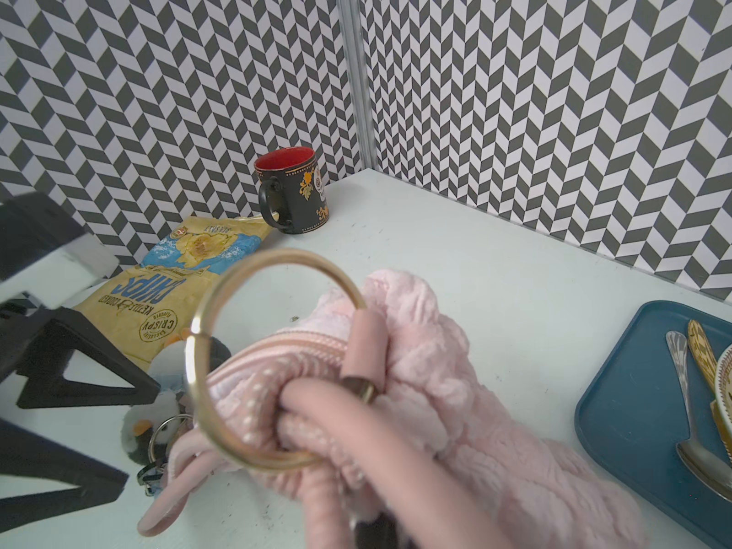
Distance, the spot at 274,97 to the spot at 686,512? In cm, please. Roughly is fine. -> 71
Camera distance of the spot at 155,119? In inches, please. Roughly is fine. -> 19
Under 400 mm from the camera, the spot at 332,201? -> nope
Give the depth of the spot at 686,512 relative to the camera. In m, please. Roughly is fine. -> 0.20
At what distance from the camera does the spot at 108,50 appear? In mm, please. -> 434
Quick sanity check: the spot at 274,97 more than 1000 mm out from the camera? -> nope
